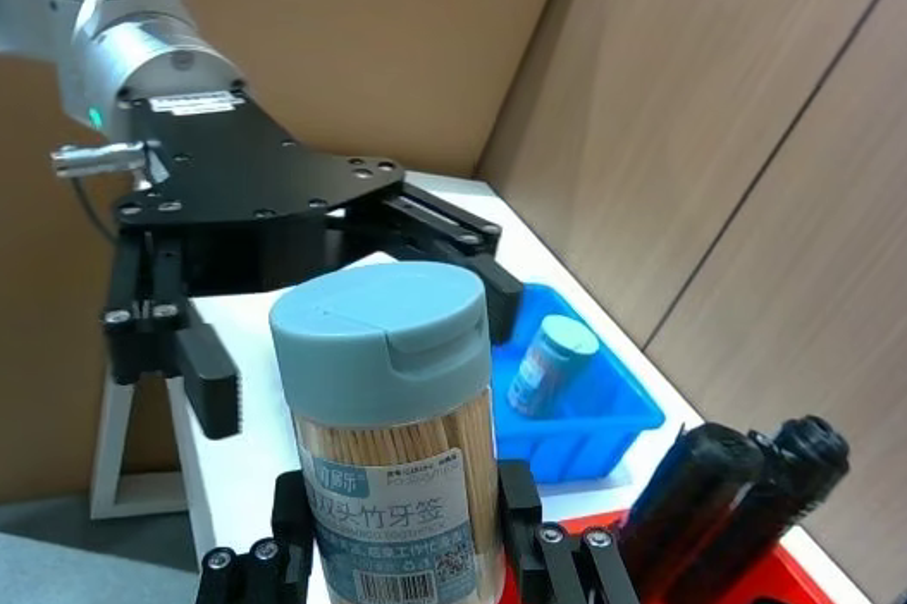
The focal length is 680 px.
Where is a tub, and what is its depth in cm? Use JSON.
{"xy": [384, 453], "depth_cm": 12.7}
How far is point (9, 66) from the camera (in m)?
0.653
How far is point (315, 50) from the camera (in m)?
0.811
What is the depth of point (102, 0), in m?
0.261
